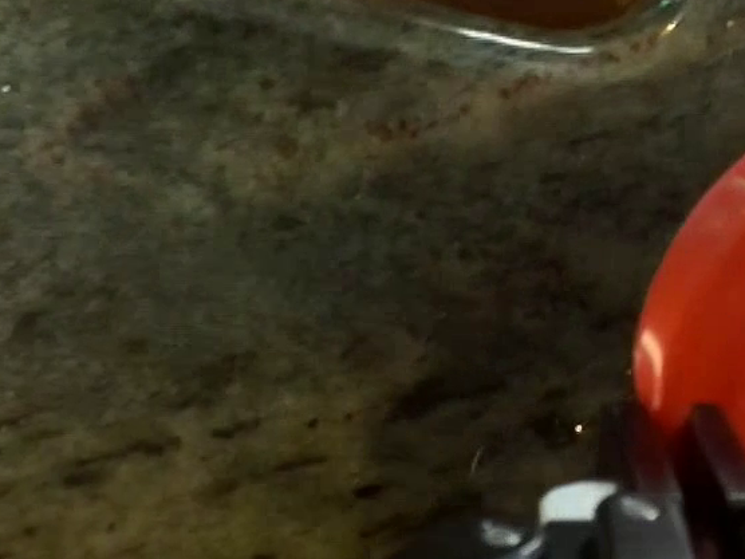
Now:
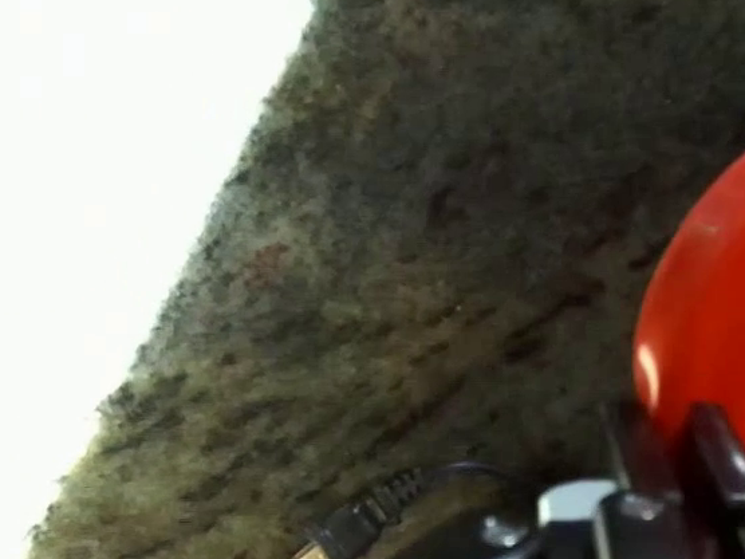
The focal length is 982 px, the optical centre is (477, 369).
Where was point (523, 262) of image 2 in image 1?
[102, 399]
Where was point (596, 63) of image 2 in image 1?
[226, 249]
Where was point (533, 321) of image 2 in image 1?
[98, 455]
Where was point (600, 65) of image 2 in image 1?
[229, 252]
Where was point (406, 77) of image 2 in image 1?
[29, 201]
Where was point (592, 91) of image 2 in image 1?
[215, 272]
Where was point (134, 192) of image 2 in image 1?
out of view
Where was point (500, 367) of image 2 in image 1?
[50, 488]
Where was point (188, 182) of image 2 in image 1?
out of view
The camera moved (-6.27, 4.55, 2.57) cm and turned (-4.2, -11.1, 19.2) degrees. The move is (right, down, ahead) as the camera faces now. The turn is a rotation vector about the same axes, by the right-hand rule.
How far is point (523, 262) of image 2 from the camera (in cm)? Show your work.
In image 1: (102, 399)
Lens distortion: small
Corrected for the turn = (102, 399) rotated by (4.2, 11.1, -19.2) degrees = (322, 413)
Parallax in x = 322 - 523 = -201 px
Pixels from centre = 322 - 477 = -155 px
Depth = (focal length * move right - pixels from centre * move ahead) / parallax = (982 * (-6.27) - (-155) * 2.57) / (-201) = (-6157.14 - (-398.35)) / (-201) = -5758.79 / (-201) = 28.7 cm
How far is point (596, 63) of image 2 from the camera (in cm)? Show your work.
In image 1: (226, 249)
Lens distortion: small
Corrected for the turn = (226, 249) rotated by (4.2, 11.1, -19.2) degrees = (380, 238)
Parallax in x = 380 - 596 = -216 px
Pixels from centre = 380 - 477 = -97 px
Depth = (focal length * move right - pixels from centre * move ahead) / parallax = (982 * (-6.27) - (-97) * 2.57) / (-216) = (-6157.14 - (-249.29)) / (-216) = -5907.85 / (-216) = 27.4 cm
